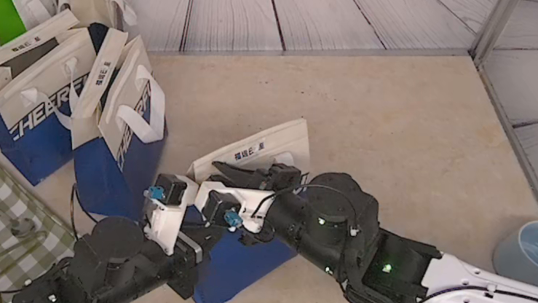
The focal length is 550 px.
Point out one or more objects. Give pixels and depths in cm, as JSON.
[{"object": "blue white bag lying right", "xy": [119, 126], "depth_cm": 84.0}, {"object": "blue white takeout bag", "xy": [29, 89], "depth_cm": 87.3}, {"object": "metal spoon patterned handle", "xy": [21, 226], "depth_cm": 95.1}]
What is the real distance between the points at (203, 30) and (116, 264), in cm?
73.1
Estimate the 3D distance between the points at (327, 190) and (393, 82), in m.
0.710
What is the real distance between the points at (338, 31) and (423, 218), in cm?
45.3
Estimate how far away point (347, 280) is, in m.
0.568
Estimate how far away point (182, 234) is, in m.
0.684
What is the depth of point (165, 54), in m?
1.255
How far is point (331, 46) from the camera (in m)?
1.268
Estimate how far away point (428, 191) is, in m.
1.001
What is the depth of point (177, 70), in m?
1.236
